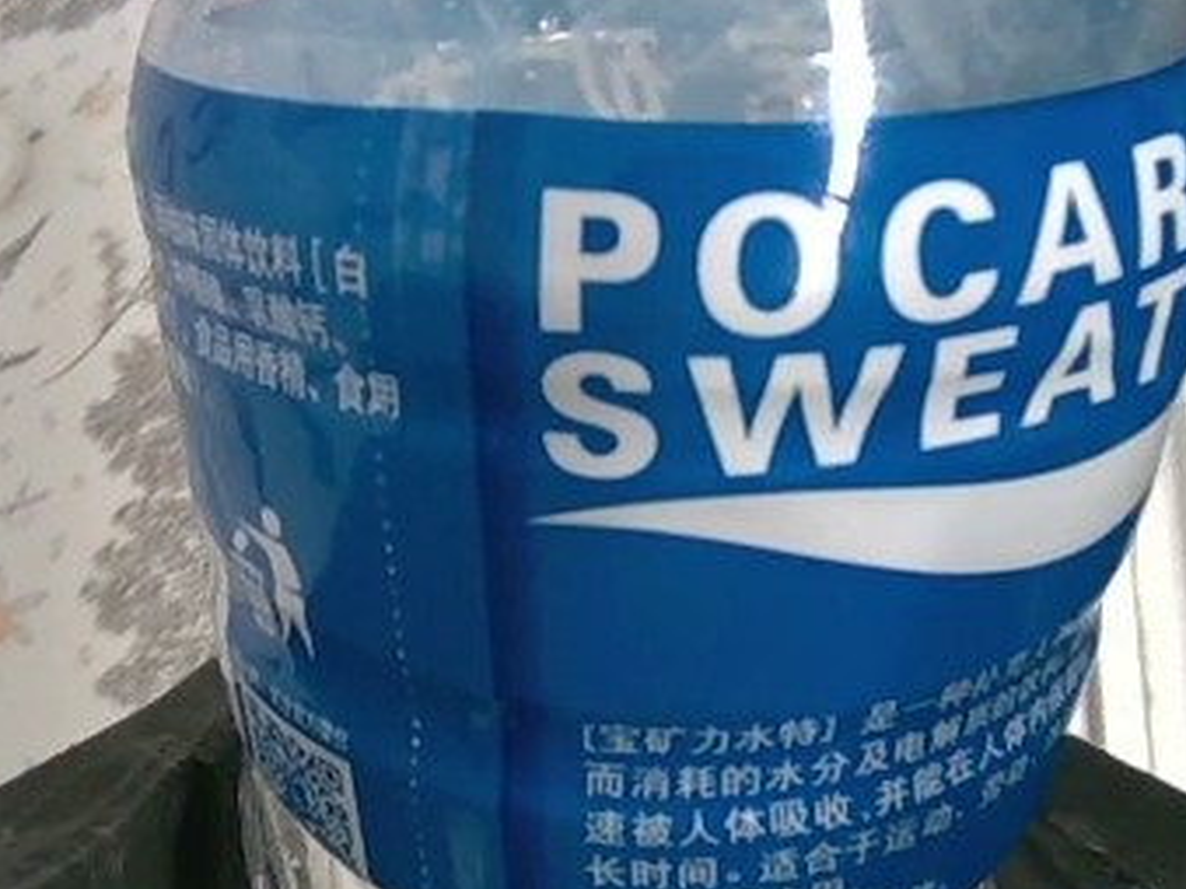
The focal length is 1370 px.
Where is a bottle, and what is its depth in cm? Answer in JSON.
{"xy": [680, 145], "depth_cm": 5.6}
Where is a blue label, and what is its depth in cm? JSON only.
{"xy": [669, 484], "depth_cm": 5.9}
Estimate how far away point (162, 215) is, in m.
0.072
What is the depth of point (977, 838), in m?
0.076
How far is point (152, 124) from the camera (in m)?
0.071
